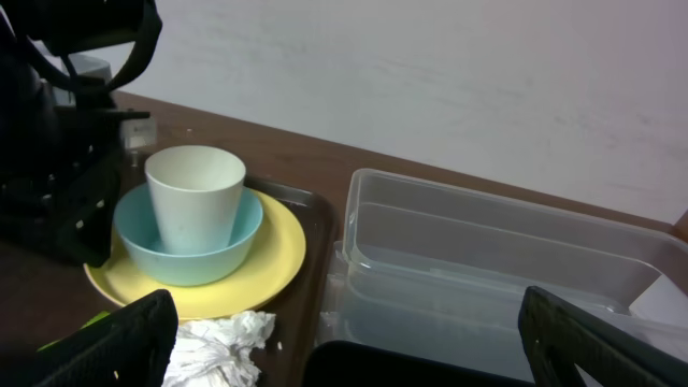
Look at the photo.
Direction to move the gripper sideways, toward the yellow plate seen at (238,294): left.
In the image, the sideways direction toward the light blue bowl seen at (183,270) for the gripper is left.
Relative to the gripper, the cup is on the left.
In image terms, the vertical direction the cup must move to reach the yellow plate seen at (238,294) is down.
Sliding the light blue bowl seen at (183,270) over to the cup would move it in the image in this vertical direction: up.
